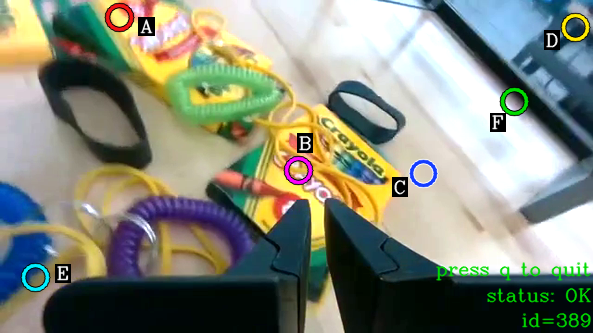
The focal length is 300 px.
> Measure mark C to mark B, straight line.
Somewhere around 115 mm.
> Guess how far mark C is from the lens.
Estimated at 224 mm.
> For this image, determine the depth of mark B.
I'd estimate 157 mm.
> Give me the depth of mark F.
Its depth is about 401 mm.
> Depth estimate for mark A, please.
Close to 166 mm.
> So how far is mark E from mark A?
139 mm
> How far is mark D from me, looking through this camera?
Maybe 2424 mm.
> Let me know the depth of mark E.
Approximately 95 mm.
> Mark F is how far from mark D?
approx 3010 mm
